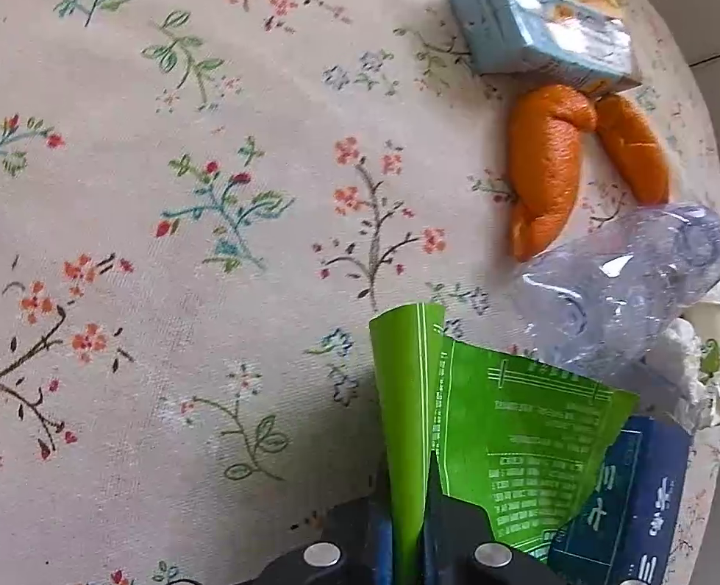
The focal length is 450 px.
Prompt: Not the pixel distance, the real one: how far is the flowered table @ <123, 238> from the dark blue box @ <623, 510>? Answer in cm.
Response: My estimate is 20.7 cm.

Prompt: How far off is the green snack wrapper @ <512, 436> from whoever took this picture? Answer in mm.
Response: Looks like 131 mm.

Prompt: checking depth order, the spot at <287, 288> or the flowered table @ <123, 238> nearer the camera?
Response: the flowered table @ <123, 238>

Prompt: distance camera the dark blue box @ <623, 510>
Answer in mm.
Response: Roughly 148 mm from the viewpoint.

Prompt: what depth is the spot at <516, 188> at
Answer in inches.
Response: Somewhere near 7.2 in.

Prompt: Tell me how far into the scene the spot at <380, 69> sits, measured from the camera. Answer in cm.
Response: Maybe 16.7 cm.

